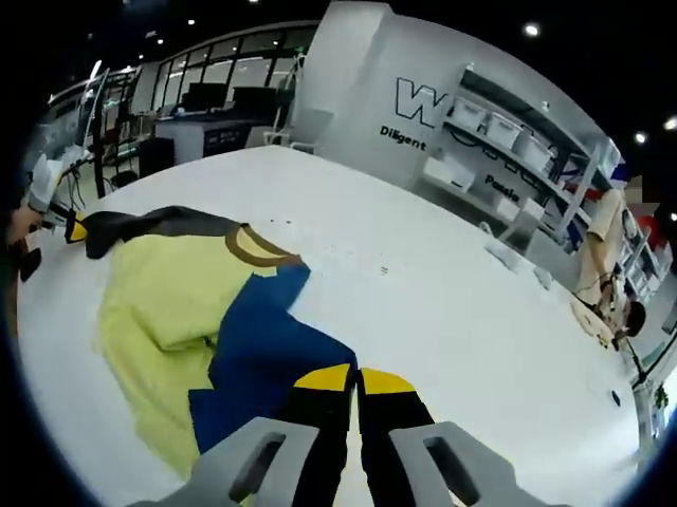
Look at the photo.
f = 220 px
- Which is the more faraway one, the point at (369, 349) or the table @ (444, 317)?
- The table @ (444, 317)
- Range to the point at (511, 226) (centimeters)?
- 125.2cm
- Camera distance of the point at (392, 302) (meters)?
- 0.330m
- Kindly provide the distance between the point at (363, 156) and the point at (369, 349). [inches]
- 98.0in
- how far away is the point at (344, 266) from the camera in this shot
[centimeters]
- 36.1cm
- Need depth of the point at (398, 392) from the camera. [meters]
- 0.079m
